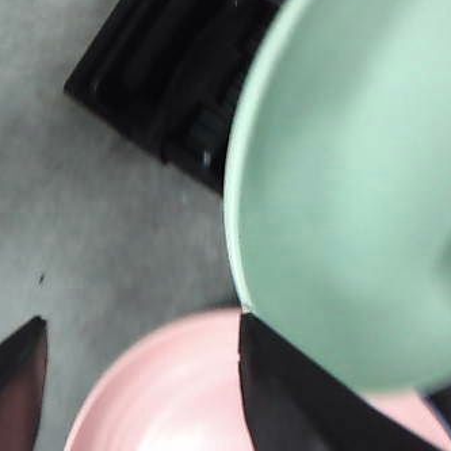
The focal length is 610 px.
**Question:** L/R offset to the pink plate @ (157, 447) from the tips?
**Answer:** Right 0.9 centimeters

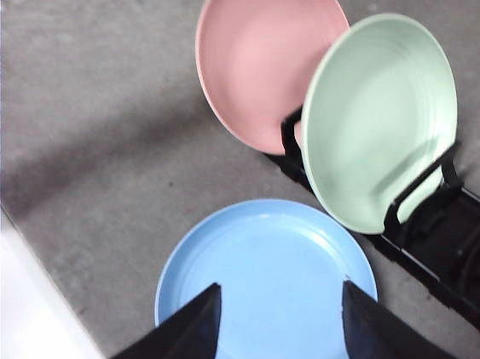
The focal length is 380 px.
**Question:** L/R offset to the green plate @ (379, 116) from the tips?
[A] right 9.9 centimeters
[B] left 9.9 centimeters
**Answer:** A

